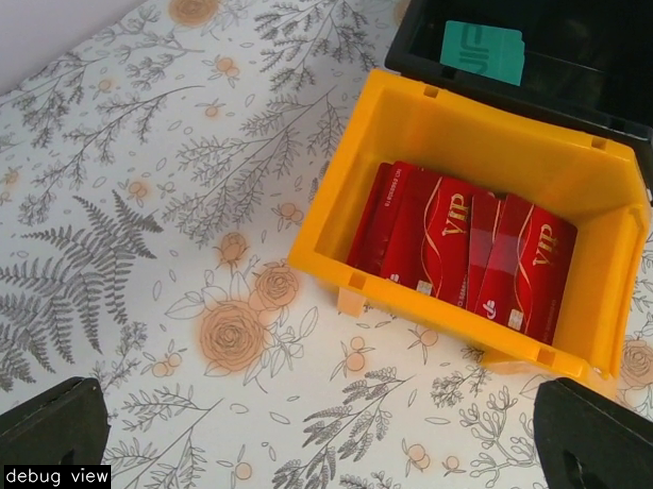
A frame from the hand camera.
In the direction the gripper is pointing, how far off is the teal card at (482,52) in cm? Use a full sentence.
The along-axis distance from the fingertips to the teal card at (482,52) works out to 27.7 cm.
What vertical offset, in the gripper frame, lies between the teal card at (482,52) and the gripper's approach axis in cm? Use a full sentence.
Measured in the wrist cam image, the teal card at (482,52)'s vertical distance from the end effector's aim line is 5.3 cm up.
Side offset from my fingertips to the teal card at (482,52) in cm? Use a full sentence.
The arm's lateral step to align the jaws with the teal card at (482,52) is 11.4 cm right.
